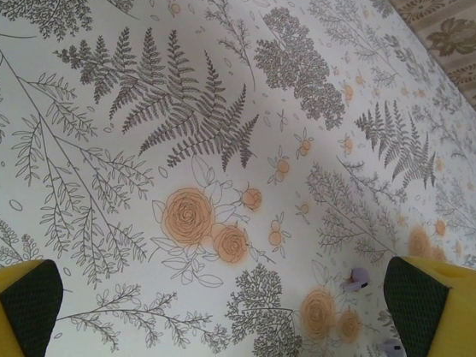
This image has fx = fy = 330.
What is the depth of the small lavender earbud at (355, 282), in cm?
30.6
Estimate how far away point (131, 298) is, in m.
0.207
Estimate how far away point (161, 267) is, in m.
0.220
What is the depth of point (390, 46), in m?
0.417
